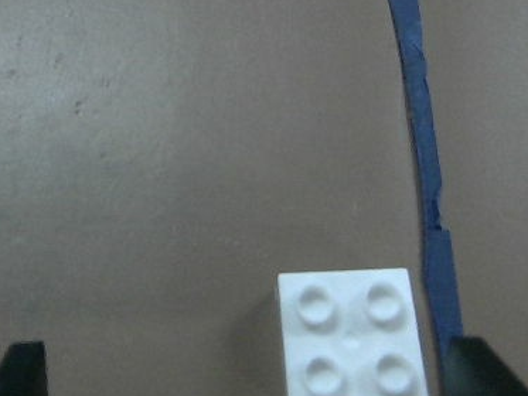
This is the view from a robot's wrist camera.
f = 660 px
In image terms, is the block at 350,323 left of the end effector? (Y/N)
N.
